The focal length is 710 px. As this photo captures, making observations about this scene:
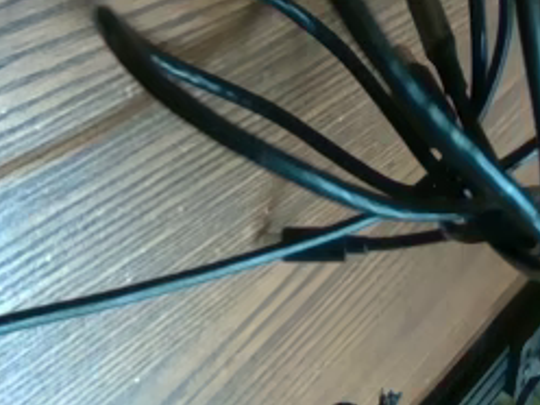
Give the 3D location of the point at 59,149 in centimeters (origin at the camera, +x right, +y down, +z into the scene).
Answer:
(-4.9, -1.3, 17.9)

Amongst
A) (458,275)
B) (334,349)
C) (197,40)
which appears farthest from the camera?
(458,275)

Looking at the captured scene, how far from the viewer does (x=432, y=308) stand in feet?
1.272

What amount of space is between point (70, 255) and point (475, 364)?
0.333m

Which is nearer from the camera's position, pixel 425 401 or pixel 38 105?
pixel 38 105

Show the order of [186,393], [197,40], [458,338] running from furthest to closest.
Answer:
[458,338]
[186,393]
[197,40]

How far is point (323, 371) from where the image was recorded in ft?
1.073

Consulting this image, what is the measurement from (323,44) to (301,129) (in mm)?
29

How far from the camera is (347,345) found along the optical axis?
33.2 centimetres

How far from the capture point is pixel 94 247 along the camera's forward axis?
0.200 meters

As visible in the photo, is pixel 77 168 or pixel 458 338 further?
pixel 458 338

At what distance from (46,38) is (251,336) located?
146 mm

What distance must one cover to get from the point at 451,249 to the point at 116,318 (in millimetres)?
207

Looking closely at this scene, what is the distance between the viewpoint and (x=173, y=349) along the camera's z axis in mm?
243

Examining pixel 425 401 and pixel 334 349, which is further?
pixel 425 401

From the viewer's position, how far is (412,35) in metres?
0.260

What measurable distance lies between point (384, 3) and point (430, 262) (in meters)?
0.160

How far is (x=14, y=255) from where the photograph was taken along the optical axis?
0.184 m

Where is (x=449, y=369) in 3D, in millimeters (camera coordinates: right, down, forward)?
(118, 109, 453)

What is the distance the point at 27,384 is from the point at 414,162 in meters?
0.175

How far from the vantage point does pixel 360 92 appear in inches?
9.97

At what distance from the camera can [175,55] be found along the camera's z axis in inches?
7.48

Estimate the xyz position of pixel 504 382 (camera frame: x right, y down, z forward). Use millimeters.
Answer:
(165, 127, 482)
